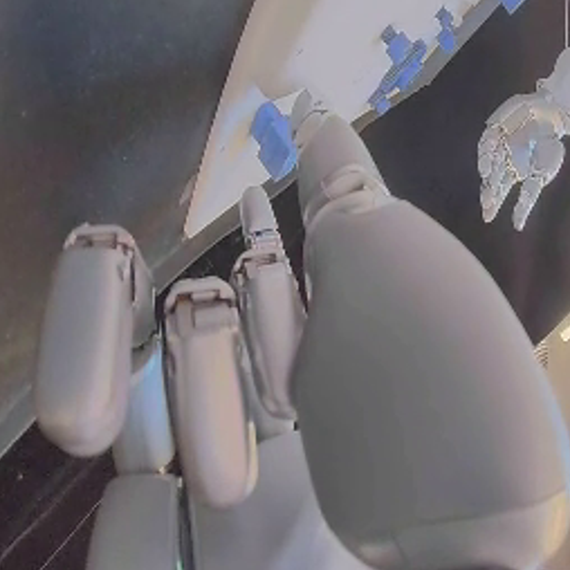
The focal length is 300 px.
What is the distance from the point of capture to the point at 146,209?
0.14 metres

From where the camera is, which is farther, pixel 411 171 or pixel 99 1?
pixel 411 171

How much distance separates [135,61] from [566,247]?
149.1cm

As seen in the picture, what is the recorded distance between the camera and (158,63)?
73mm

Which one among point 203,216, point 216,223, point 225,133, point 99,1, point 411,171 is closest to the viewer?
point 99,1

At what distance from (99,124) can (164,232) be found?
0.11m

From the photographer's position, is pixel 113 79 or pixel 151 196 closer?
pixel 113 79

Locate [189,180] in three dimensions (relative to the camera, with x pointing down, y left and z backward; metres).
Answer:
(-0.041, 0.049, -0.148)

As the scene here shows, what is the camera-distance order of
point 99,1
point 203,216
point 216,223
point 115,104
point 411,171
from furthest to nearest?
point 411,171 > point 216,223 > point 203,216 > point 115,104 > point 99,1

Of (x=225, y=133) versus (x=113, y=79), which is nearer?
(x=113, y=79)

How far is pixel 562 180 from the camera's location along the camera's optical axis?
2.734 feet

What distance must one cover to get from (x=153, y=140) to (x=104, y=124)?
0.03 metres

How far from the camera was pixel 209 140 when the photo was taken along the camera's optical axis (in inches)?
5.05

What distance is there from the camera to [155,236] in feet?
0.56

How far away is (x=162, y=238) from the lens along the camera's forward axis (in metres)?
0.18

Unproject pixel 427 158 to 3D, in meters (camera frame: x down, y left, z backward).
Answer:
(-0.402, -0.558, -1.060)

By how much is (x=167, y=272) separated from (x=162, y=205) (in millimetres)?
112

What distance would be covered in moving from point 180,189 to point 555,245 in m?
1.43

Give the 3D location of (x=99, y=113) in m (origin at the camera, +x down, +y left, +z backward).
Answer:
(-0.035, 0.052, -0.070)

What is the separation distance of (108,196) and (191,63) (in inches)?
1.96

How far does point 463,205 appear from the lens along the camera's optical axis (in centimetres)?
107.0

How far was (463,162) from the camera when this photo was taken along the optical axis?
1010 mm

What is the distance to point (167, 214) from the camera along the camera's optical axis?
0.16m
